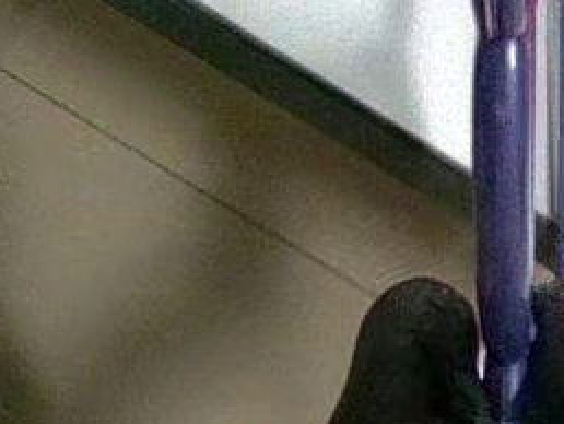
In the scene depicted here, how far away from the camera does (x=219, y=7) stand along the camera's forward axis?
0.161 m

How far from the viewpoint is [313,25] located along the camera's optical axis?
0.533 feet

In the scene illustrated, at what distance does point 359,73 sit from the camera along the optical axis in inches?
6.35

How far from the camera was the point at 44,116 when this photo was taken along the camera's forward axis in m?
0.910

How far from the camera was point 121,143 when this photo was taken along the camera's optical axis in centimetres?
91.9

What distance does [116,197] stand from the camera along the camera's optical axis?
901 mm

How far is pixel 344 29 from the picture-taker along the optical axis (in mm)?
163

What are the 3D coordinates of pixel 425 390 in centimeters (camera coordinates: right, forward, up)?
(1.2, 7.1, -1.5)

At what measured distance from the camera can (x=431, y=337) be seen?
3.04 inches

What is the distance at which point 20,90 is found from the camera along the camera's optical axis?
913 millimetres
